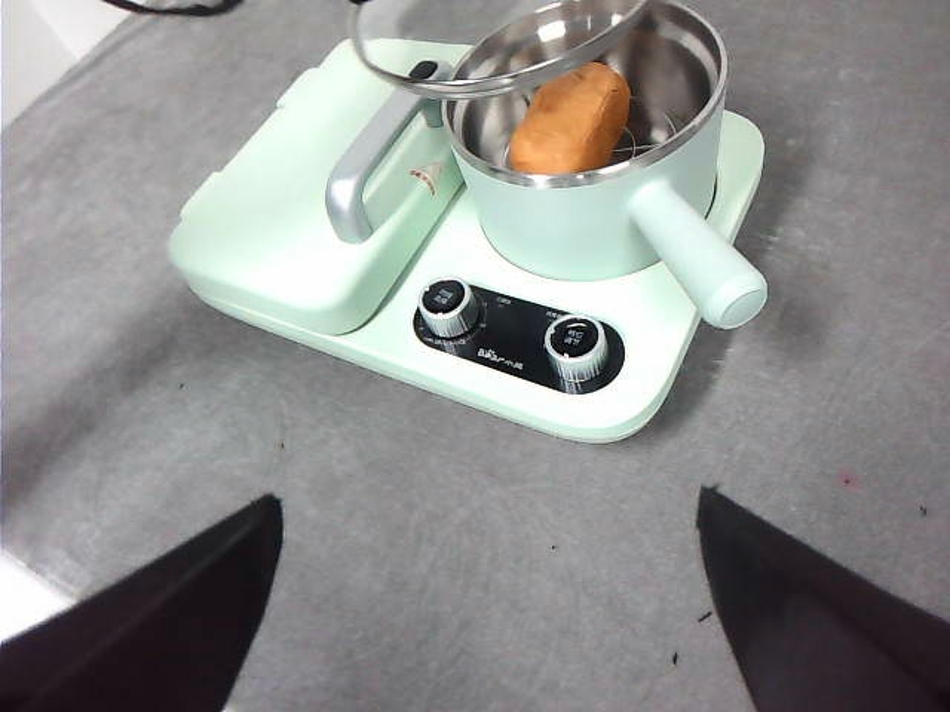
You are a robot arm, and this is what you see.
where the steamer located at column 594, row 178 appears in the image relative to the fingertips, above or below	Above
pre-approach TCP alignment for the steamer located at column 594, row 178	Right 5.3 cm and up 3.3 cm
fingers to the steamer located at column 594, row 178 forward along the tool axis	24.1 cm
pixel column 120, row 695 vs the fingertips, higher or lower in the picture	Lower
